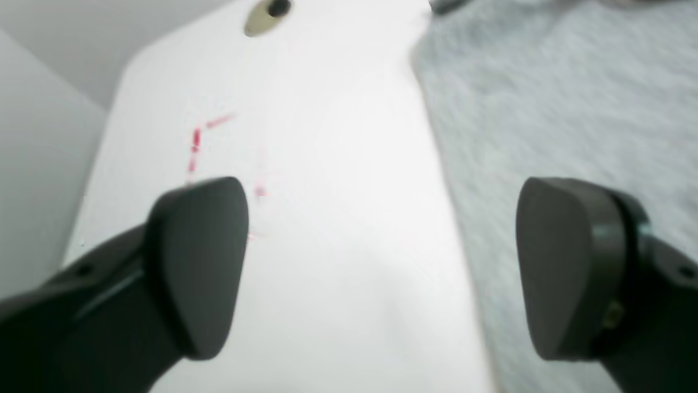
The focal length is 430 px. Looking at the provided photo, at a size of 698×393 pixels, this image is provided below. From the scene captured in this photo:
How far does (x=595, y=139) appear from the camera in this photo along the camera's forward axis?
0.243 metres

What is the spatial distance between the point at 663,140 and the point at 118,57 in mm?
713

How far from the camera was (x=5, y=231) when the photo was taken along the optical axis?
56.7cm

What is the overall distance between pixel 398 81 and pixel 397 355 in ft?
0.722

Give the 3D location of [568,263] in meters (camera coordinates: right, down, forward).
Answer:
(0.041, 0.013, 0.076)

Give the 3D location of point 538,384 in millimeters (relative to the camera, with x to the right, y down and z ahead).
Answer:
(91, 91, 191)

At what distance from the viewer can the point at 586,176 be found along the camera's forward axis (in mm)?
235

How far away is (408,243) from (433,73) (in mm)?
149

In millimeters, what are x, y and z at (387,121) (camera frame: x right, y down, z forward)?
(31, -57, 336)

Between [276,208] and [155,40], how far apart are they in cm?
45.3

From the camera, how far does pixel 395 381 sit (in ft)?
0.737

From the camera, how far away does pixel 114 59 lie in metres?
0.689

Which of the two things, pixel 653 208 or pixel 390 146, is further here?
pixel 390 146

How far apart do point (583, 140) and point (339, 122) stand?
0.619 feet

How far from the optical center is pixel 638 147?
0.739 ft

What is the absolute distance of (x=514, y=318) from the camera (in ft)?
0.699

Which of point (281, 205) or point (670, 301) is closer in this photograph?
point (670, 301)

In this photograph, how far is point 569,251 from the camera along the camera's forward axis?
76mm

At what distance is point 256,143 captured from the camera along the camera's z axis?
40.0 centimetres

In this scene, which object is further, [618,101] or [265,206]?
[265,206]

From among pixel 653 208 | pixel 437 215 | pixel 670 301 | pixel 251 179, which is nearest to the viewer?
pixel 670 301

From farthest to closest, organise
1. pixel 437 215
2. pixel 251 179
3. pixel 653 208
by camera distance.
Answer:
pixel 251 179, pixel 437 215, pixel 653 208

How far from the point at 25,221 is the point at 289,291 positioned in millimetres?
481
